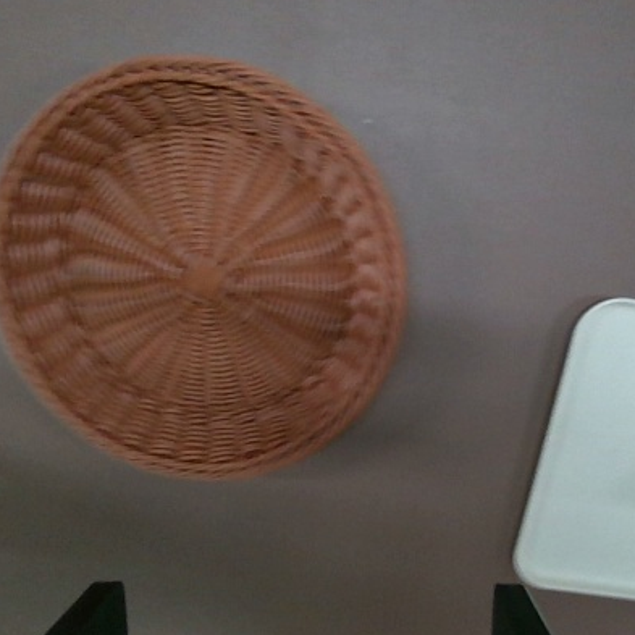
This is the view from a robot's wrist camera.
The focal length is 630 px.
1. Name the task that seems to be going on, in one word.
Grasping
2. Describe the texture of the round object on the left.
It has a woven, wicker-like texture with ribs radiating from its center.
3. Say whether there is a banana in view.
No, there isn't.
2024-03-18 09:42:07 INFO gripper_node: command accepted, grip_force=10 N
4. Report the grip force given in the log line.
10 N
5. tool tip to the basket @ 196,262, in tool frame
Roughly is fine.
Travel 0.11 m to the left, 0.10 m up and 0.33 m forward.
